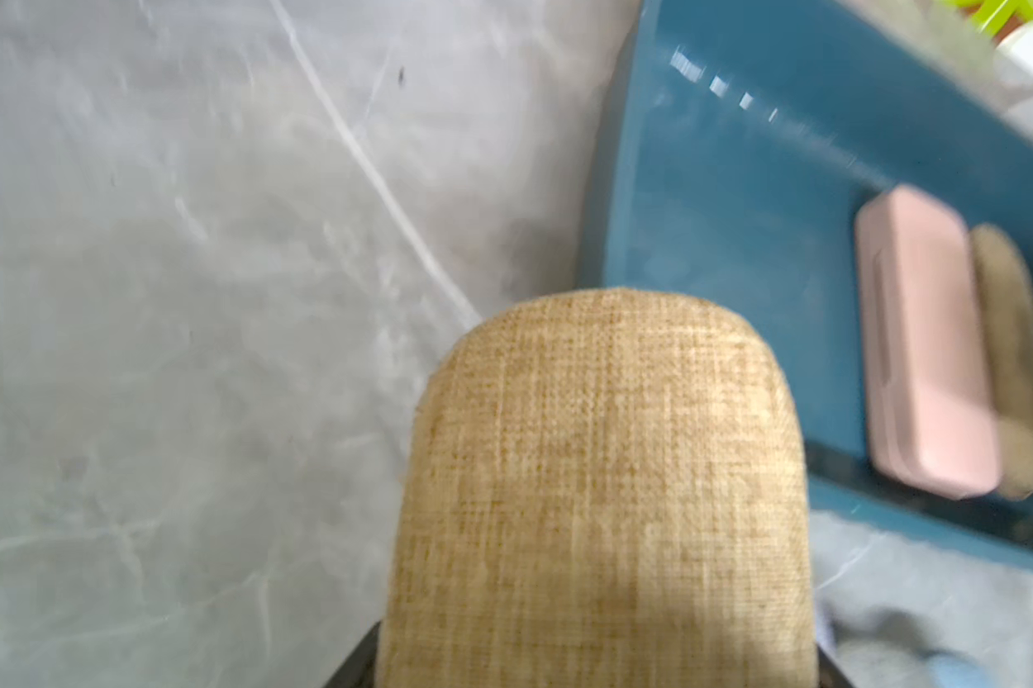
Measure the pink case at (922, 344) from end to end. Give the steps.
Real span: about 16.8 cm
Endpoints: (906, 186), (939, 494)
Apparent span = sqrt((939 - 906)^2 + (494 - 186)^2) = 310 px
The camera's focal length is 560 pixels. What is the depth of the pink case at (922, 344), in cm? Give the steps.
Depth = focal length * real span / apparent span = 560 * 16.8 / 310 = 30.3 cm
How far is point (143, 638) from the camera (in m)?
0.161
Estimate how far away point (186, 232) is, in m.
0.195
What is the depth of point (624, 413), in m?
0.078
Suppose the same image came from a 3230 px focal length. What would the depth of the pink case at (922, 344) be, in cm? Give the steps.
Depth = focal length * real span / apparent span = 3230 * 16.8 / 310 = 175.0 cm
